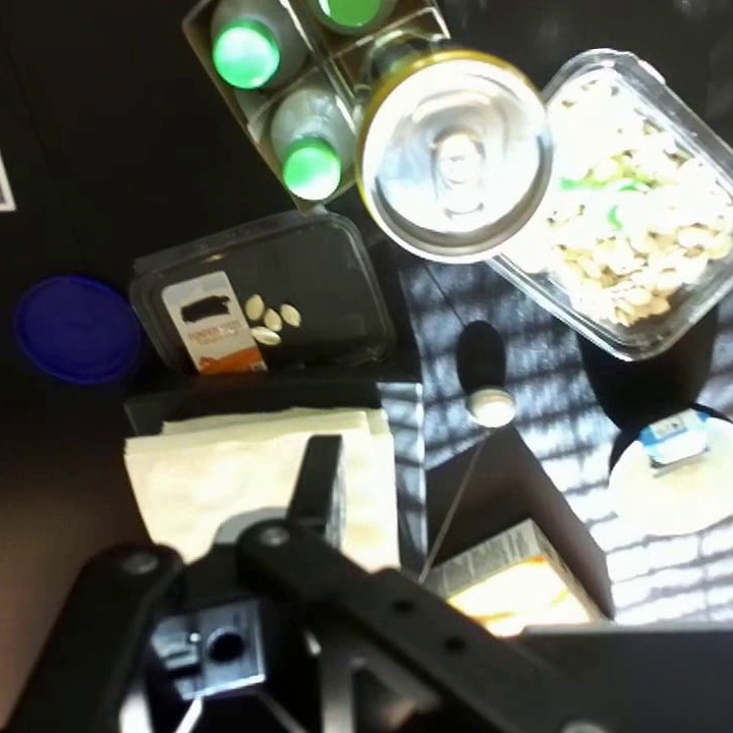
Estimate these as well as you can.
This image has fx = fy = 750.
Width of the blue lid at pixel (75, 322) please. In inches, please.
Something like 3.6 in.
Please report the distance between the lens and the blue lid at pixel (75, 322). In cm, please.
Roughly 55.6 cm.
